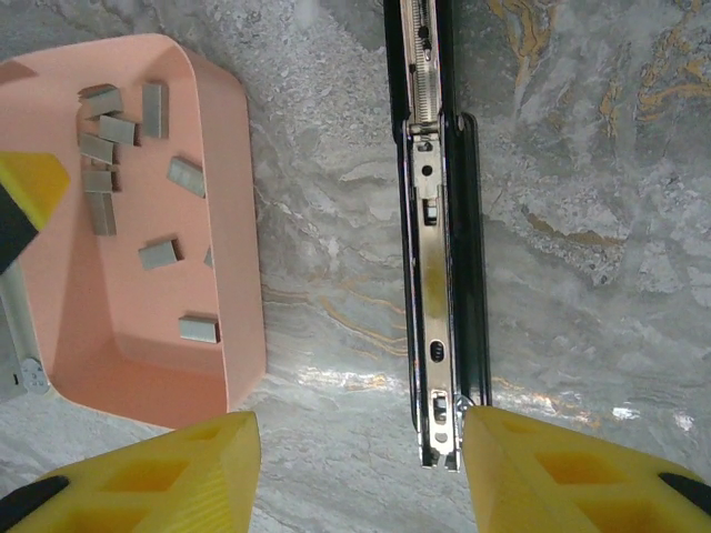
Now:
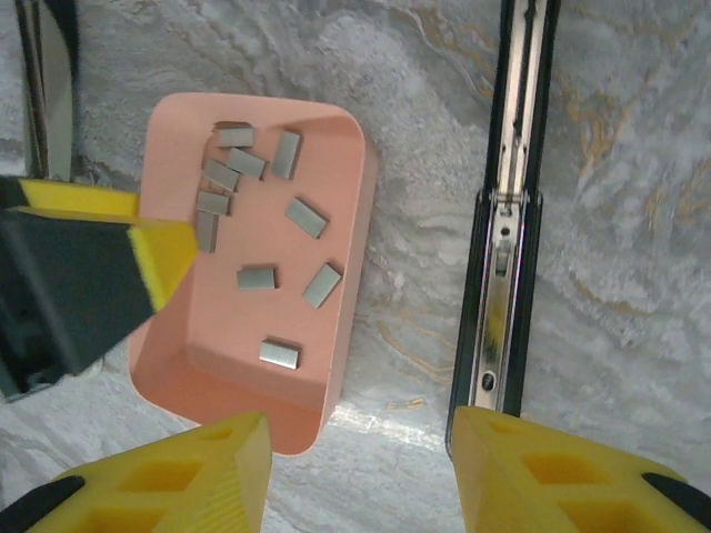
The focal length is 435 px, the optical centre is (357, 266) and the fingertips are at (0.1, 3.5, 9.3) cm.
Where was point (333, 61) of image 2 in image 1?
[214, 3]
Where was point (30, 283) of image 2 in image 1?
out of view
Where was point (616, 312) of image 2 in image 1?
[582, 245]
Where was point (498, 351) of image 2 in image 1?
[442, 314]
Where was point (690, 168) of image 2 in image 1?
[650, 46]
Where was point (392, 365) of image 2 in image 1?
[344, 343]
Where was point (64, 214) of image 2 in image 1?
out of view
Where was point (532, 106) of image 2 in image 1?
[434, 4]
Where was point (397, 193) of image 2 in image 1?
[312, 147]
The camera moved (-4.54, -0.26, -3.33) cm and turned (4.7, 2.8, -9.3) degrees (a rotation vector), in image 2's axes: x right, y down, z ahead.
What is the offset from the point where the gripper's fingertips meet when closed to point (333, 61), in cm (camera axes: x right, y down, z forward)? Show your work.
Same point in image 1: (214, 3)
Lens distortion: small
Without the rotation = (214, 3) rotated by (-4.7, -2.8, 9.3) degrees = (238, 26)
Parallax in x = 238 - 333 = -95 px
Pixels from centre = 238 - 357 = -119 px
Depth = (focal length × move right - pixels from centre × move ahead) / parallax = (435 × (-4.54) - (-119) × (-3.33)) / (-95) = (-1974.9 - 396.27) / (-95) = -2371.17 / (-95) = 25.0 cm
Right of the camera ≈ -1.3 cm
Down from the camera ≈ -11.9 cm
Offset = (right, down, depth) - fingertips = (-1.3, -11.9, 25.0) - (0.1, 3.5, 9.3) = (-1.4, -15.4, 15.7) cm
Between the fingers? no
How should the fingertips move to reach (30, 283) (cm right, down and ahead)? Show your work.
Same point in image 1: out of view, so can't triangulate
Depth by eye ≈ 14.1 cm
Right of the camera = (x - centre x) × depth / focal length = (30 - 357) × 14.1 / 435 = -10.6 cm
Down from the camera = (y - centre y) × depth / focal length = (283 - 266) × 14.1 / 435 = 0.6 cm
Offset = (right, down, depth) - fingertips = (-10.6, 0.6, 14.1) - (0.1, 3.5, 9.3) = (-10.7, -2.9, 4.8) cm
Between the fingers? no
